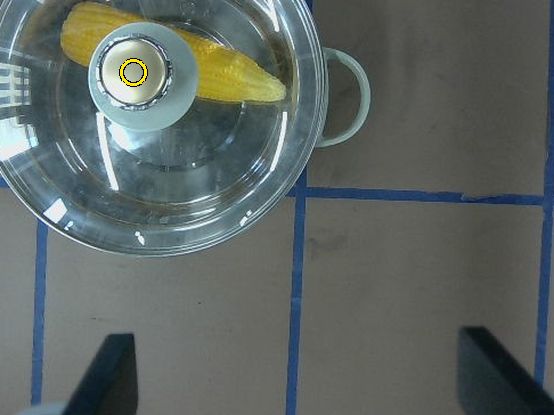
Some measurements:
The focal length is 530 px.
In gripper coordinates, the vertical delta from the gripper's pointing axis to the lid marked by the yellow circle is 0.09 m up.
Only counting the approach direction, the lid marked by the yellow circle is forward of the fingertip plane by 0.15 m.
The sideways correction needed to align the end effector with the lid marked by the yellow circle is 0.08 m to the left.
